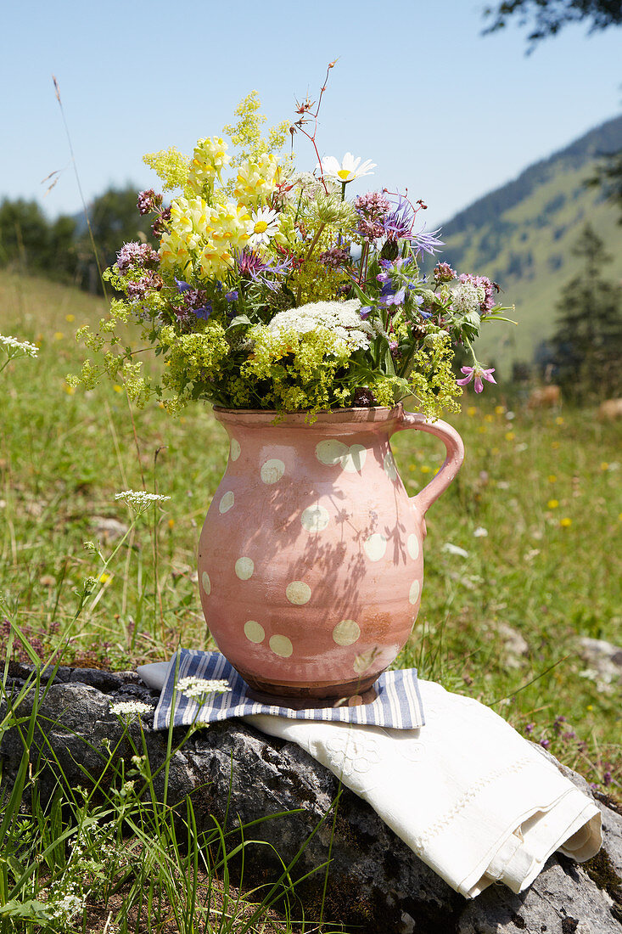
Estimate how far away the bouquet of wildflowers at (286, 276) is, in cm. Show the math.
Edges: (70, 379), (493, 379)
Real size: about 32.9 cm
Size in pixels = 493 - 70 = 423 px
Focal length: about 1060 px
Distance = focal length * real size / size in pixels = 1060 * 32.9 / 423 = 82.4 cm
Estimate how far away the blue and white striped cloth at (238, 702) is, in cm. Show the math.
Edges: (160, 690), (419, 692)
Real size: about 21.6 cm
Size in pixels = sqrt((419 - 160)^2 + (692 - 690)^2) = 259 px
Distance = focal length * real size / size in pixels = 1060 * 21.6 / 259 = 88.4 cm
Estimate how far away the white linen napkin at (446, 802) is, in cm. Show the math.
Edges: (248, 717), (600, 845)
Real size: about 29.4 cm
Size in pixels = sqrt((600 - 248)^2 + (845 - 717)^2) = 375 px
Distance = focal length * real size / size in pixels = 1060 * 29.4 / 375 = 83.1 cm
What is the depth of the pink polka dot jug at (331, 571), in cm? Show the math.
Edges: (331, 411), (329, 699)
Real size: about 23.2 cm
Size in pixels = sqrt((331 - 329)^2 + (699 - 411)^2) = 288 px
Distance = focal length * real size / size in pixels = 1060 * 23.2 / 288 = 85.4 cm
